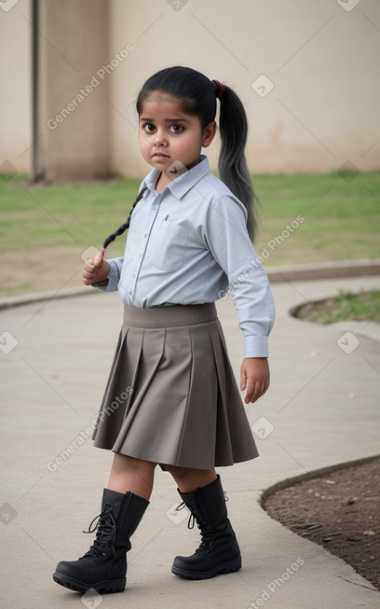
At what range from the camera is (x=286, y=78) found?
32.2 metres

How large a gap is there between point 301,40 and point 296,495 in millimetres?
24692

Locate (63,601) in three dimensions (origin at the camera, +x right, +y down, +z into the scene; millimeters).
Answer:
(-366, 859, 5647)

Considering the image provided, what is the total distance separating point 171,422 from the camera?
18.9 ft

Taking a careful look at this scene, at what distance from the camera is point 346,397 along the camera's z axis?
10753mm

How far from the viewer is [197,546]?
21.5 ft

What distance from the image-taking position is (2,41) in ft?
123

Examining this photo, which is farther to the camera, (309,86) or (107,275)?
(309,86)

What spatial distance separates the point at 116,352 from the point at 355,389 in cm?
509

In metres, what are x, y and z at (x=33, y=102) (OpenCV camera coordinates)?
(-2.94, -3.81, 36.71)

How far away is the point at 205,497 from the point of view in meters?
6.02

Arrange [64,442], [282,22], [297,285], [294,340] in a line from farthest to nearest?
[282,22] > [297,285] > [294,340] > [64,442]

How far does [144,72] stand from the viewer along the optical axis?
116ft

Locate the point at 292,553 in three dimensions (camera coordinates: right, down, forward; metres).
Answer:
(0.34, 0.82, 6.40)

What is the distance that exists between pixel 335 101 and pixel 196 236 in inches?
1031

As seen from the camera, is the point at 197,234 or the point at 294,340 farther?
the point at 294,340

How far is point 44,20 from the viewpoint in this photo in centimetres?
3593

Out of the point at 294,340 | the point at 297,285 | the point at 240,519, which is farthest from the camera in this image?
the point at 297,285

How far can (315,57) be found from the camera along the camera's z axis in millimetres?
31993

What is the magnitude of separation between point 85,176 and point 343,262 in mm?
17139

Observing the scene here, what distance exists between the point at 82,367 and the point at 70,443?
3.17 m

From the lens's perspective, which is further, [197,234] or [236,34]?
[236,34]

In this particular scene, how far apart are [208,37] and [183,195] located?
89.4 ft
